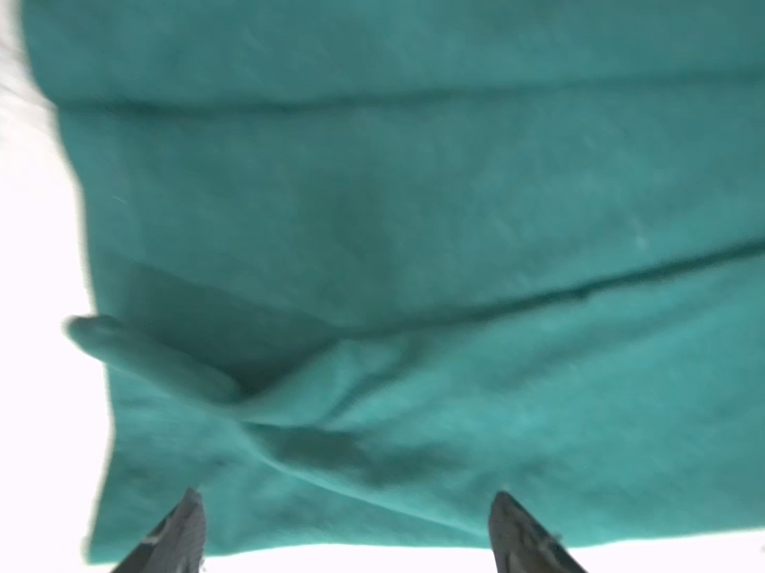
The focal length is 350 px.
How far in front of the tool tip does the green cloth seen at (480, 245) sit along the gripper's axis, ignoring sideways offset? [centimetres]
6.3 centimetres or so.

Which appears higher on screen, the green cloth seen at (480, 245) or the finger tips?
The green cloth seen at (480, 245) is higher in the 2D image.

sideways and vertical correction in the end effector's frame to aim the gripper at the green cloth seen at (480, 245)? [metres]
Move the gripper 0.050 metres right and 0.048 metres up.

